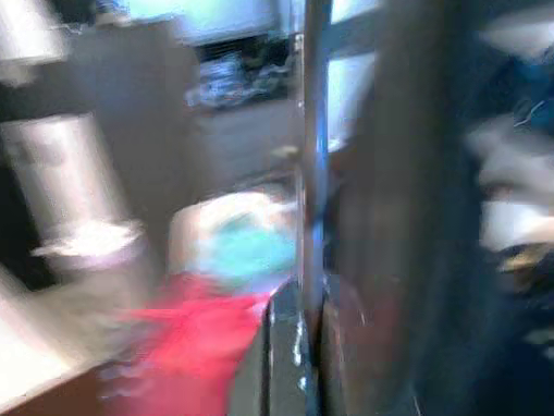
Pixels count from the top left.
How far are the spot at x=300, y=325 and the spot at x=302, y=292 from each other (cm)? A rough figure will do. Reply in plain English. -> A string stretched from the spot at x=300, y=325 to the spot at x=302, y=292 would measure 1 centimetre.
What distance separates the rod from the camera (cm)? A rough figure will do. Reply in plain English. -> Relative to the camera, the rod sits at a depth of 9 centimetres.
